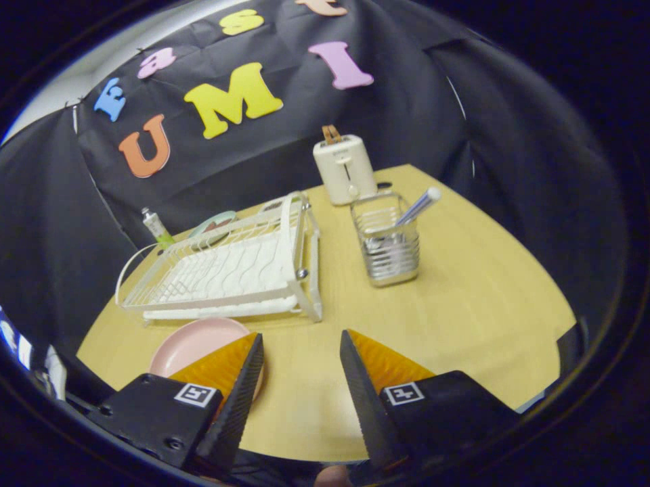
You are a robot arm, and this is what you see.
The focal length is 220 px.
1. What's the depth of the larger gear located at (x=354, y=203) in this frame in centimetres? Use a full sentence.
I don't see the larger gear anywhere in the frame.
2. Find the white dish rack. Give the pixel, then the depth in centimetres.
(x=229, y=270), 41.1 cm
3. Locate the tabletop with one point.
(x=474, y=318)
4. Need depth of the round pink plate from the camera. [centimetres] Use a full sentence.
The estimated depth of the round pink plate from the camera is 24.4 cm.
